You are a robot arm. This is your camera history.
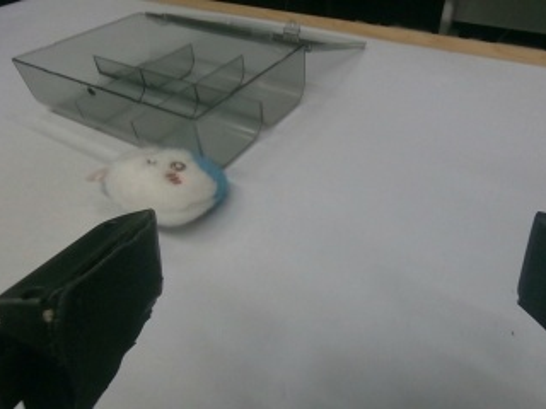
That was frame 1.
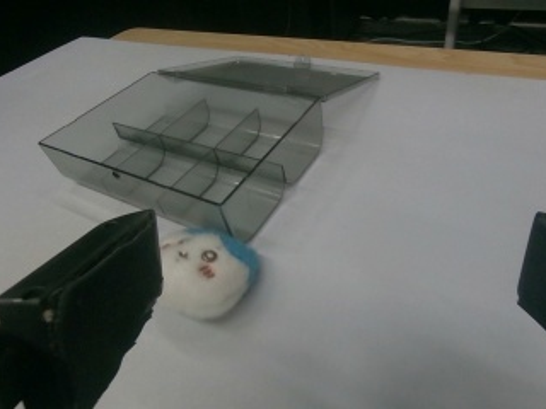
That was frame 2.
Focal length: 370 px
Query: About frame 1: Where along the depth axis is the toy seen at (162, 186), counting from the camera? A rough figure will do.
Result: 19 centimetres
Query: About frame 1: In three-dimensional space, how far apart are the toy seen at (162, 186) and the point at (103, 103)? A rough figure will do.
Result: 10 centimetres
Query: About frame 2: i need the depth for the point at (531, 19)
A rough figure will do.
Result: 147 centimetres
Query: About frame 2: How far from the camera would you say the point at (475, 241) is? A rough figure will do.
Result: 21 centimetres
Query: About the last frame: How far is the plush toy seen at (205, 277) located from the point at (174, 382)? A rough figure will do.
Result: 5 centimetres
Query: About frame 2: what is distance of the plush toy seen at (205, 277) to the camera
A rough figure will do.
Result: 19 centimetres
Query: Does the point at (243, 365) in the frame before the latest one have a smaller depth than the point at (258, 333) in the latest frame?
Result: yes
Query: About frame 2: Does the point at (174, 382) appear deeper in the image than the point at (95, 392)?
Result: yes
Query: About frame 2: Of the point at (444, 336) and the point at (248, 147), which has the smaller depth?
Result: the point at (444, 336)
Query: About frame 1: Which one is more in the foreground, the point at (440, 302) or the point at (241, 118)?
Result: the point at (440, 302)
